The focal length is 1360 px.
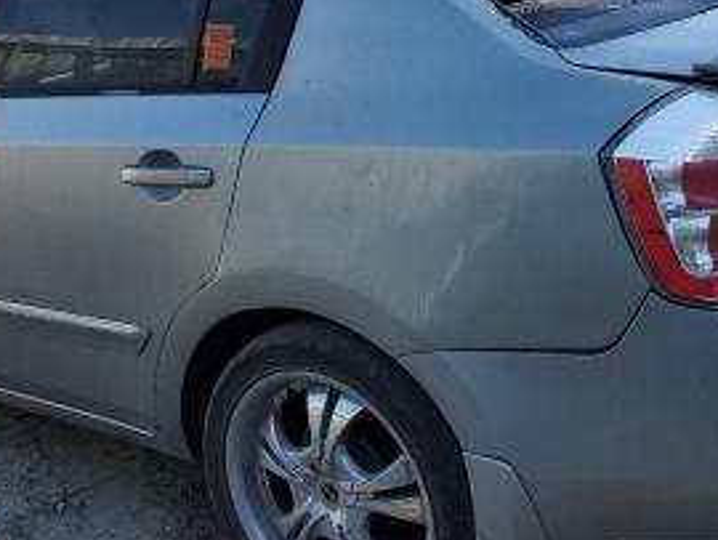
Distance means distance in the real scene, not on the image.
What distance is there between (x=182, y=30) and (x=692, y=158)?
125 centimetres

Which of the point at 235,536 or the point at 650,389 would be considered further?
the point at 235,536

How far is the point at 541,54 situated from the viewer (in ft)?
8.29

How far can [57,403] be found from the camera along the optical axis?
3.46m

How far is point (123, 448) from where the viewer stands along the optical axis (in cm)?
403

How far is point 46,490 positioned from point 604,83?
212 cm

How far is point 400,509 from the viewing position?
280 centimetres

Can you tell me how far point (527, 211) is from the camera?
2.42m

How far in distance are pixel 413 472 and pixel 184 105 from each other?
0.94m

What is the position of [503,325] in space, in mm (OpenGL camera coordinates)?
(262, -101, -2479)

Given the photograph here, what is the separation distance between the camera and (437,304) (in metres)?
2.53

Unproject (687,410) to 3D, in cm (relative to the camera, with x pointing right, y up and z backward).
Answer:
(57, -24, -238)

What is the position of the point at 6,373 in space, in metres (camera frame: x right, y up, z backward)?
(-0.92, -0.27, -3.54)

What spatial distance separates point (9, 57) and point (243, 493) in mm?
1259

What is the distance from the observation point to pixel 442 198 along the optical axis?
99.1 inches

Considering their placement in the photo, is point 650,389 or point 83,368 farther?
point 83,368

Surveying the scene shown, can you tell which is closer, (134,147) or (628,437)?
(628,437)

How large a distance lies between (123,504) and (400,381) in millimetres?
1341

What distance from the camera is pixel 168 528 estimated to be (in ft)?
11.7

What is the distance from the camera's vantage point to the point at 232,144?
2.84 meters

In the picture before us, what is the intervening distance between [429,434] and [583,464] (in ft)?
1.03
